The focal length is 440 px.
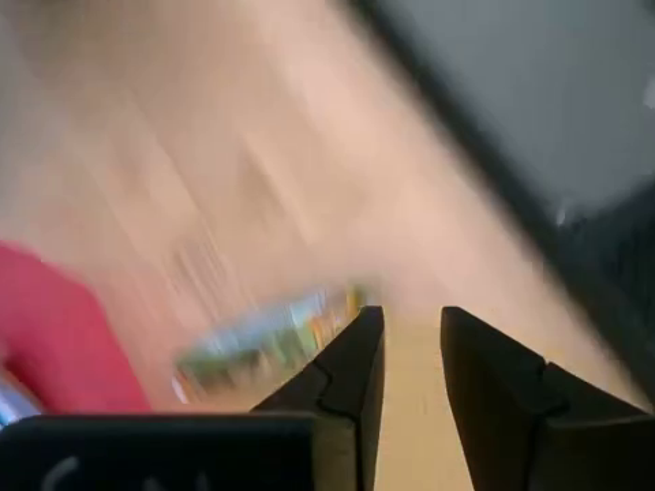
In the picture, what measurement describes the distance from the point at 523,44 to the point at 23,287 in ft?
1.201

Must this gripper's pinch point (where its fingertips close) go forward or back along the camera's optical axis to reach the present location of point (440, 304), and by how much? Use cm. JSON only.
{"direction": "forward", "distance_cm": 15.7}

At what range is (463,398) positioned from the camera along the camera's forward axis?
8.6cm

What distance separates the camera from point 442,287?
26.6 cm

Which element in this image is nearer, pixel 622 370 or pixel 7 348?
pixel 622 370

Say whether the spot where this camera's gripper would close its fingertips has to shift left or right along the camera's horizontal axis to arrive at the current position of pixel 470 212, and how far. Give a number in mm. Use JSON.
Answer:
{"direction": "right", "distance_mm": 70}

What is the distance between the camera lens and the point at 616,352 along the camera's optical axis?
0.247 meters

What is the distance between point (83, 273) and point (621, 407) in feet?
0.993

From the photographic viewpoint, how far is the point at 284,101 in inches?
11.97

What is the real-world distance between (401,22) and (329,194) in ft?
0.414

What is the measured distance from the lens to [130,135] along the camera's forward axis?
0.309 m

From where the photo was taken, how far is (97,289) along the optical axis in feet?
0.942

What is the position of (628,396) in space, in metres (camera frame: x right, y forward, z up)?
(0.177, 0.241, -0.089)

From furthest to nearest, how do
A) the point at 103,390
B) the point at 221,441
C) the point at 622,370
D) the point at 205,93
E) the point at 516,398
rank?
the point at 205,93
the point at 103,390
the point at 622,370
the point at 516,398
the point at 221,441

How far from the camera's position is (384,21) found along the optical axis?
0.296 m

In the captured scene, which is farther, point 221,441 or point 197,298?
point 197,298

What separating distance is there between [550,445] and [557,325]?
9.09 inches

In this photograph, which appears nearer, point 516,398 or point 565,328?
point 516,398

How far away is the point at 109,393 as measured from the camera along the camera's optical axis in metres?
0.271

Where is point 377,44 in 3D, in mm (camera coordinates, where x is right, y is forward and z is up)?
(35, 307, 141)

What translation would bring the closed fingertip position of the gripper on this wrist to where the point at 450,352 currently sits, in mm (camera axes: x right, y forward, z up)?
(6, -13, -4)

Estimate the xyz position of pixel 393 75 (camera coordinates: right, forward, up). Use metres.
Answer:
(0.046, 0.300, 0.117)

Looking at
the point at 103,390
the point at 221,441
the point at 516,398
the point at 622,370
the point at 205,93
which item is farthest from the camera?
the point at 205,93

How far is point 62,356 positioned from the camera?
0.917 ft

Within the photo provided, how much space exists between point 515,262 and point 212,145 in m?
0.211

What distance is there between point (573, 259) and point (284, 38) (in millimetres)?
244

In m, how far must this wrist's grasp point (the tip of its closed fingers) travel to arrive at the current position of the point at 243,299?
0.184
